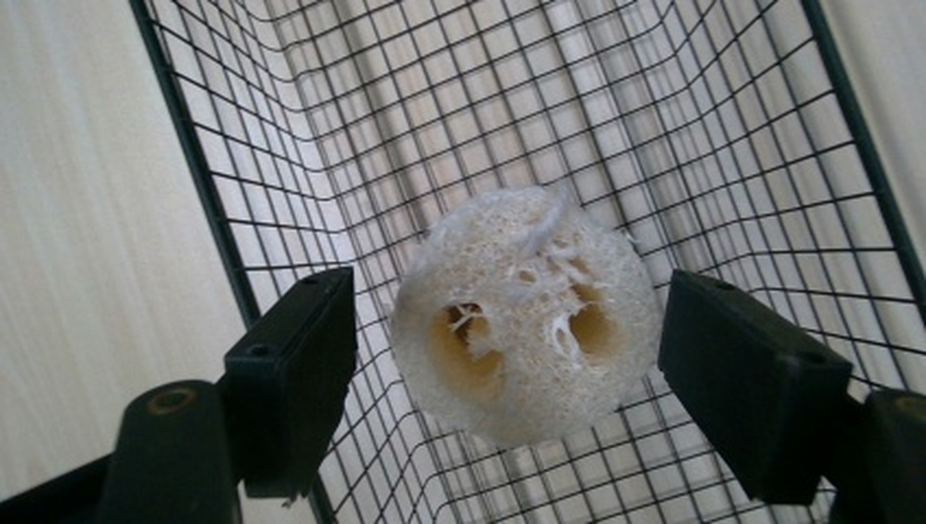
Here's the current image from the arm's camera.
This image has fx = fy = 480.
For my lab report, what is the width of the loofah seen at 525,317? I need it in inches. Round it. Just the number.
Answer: 2
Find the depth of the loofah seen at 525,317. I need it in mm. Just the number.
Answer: 88
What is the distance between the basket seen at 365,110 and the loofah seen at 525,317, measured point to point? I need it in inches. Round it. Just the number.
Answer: 5
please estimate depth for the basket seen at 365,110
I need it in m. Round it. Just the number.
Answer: 0.19
